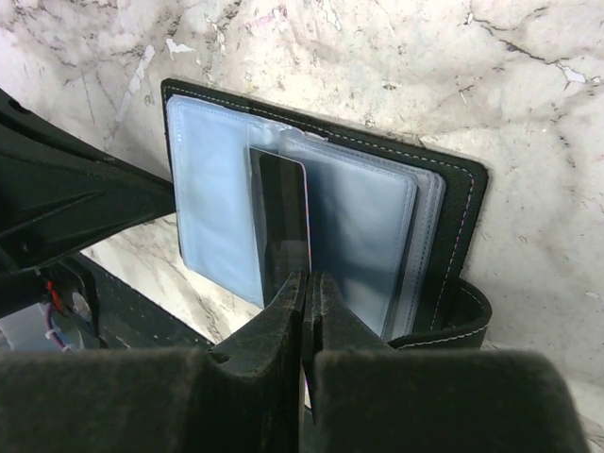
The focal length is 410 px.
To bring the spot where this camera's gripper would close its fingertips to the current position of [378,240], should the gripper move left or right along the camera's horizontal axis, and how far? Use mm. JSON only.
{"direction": "right", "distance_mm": 23}

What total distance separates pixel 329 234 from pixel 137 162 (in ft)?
0.497

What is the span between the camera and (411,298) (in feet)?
0.482

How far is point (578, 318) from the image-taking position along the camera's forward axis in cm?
12.0

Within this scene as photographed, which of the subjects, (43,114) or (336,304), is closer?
(336,304)

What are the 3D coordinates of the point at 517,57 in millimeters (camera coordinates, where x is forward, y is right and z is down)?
(108, 59, -47)

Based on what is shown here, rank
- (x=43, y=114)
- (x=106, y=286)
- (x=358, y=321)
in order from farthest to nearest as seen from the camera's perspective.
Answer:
1. (x=106, y=286)
2. (x=43, y=114)
3. (x=358, y=321)

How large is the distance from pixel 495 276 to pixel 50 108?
31.2 cm

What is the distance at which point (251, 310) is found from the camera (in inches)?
9.06

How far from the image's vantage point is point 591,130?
0.103m

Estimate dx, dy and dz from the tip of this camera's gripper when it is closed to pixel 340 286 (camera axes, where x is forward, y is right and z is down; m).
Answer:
(0.012, 0.012, 0.004)

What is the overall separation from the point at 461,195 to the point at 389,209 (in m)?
0.024

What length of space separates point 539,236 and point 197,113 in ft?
0.482

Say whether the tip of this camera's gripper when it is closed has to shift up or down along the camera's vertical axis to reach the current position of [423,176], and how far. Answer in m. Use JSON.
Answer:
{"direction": "up", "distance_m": 0.035}

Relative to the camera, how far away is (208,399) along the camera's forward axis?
0.036 meters

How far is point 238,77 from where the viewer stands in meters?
0.177

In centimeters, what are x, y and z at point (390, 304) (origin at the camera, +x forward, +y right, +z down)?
(15.1, 3.3, 2.9)

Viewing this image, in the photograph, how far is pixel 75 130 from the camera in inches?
11.37

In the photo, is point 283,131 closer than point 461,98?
No

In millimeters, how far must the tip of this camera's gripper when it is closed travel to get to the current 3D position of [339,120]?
60

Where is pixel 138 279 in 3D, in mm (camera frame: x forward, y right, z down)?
(307, -119, 39)

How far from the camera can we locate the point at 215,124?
0.601 feet

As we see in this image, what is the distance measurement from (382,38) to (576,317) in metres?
0.108

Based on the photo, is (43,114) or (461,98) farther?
(43,114)

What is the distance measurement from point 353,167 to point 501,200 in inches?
1.93

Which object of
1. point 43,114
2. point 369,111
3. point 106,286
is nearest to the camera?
point 369,111

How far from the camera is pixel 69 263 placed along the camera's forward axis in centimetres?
37.6
